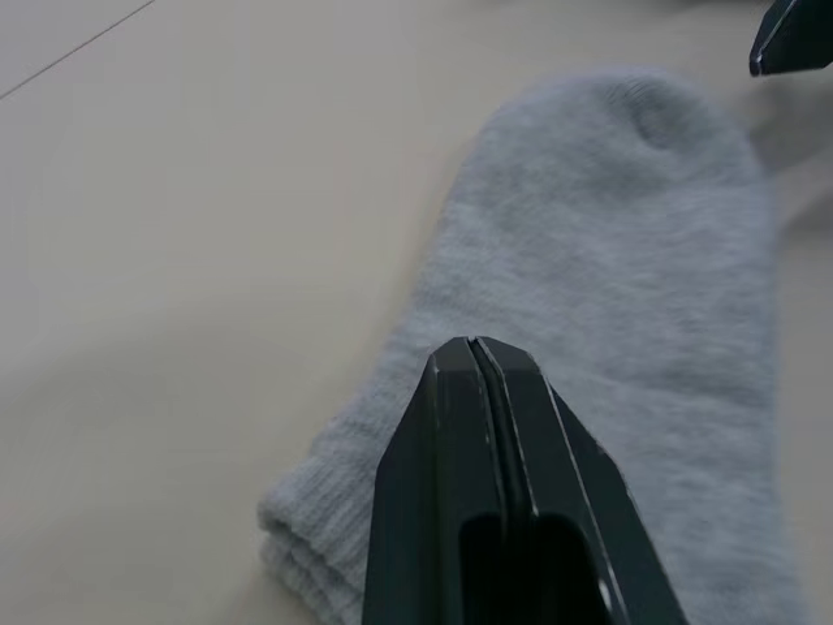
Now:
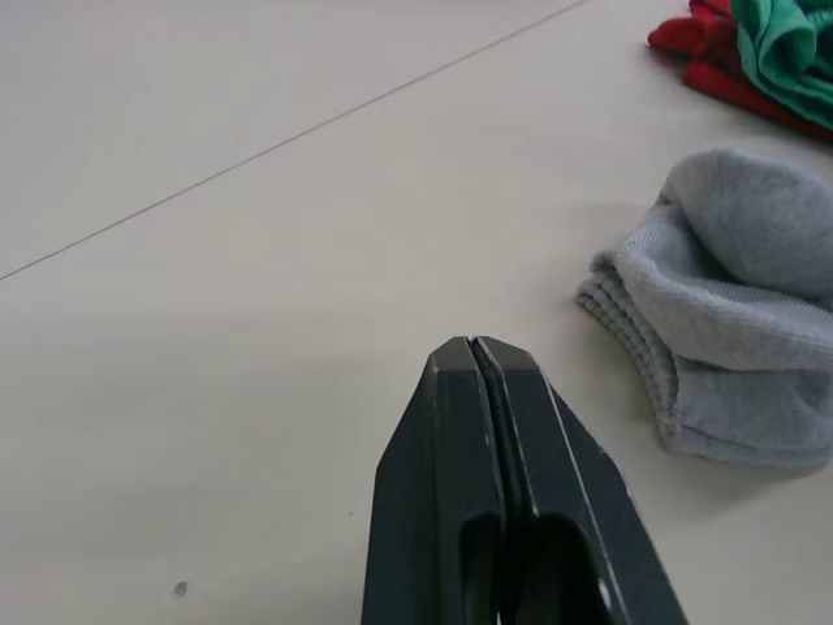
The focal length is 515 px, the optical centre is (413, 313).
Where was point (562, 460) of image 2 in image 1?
on the gripper
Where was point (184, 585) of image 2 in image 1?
out of view
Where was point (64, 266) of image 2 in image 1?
out of view
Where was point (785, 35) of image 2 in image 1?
out of view
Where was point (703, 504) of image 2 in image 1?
hidden
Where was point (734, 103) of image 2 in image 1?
out of view
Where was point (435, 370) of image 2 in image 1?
on the gripper
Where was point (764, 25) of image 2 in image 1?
out of view
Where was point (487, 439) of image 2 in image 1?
on the gripper
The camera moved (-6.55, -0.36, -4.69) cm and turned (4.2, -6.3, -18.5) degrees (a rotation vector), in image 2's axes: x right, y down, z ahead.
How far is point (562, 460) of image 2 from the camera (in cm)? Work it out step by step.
Same point in image 1: it moves with the camera, so can't triangulate
Estimated depth ≈ 6.2 cm
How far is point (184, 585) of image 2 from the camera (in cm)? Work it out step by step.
Same point in image 1: out of view, so can't triangulate
Estimated depth ≈ 10.8 cm
